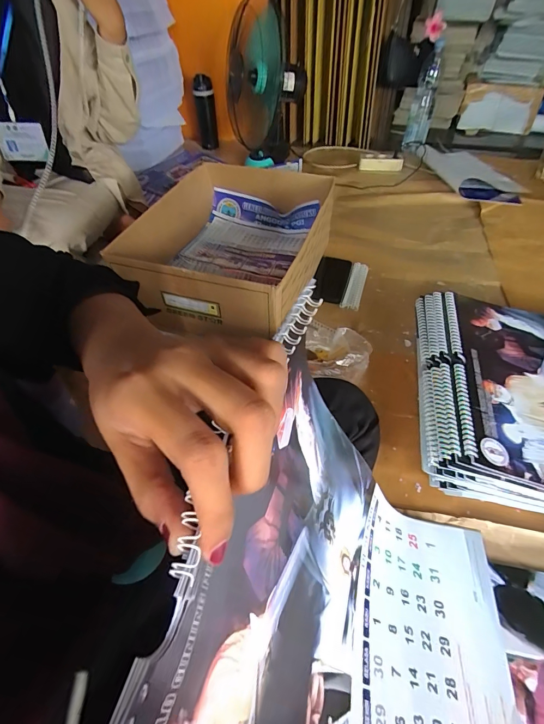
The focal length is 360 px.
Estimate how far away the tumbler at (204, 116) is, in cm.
139.2
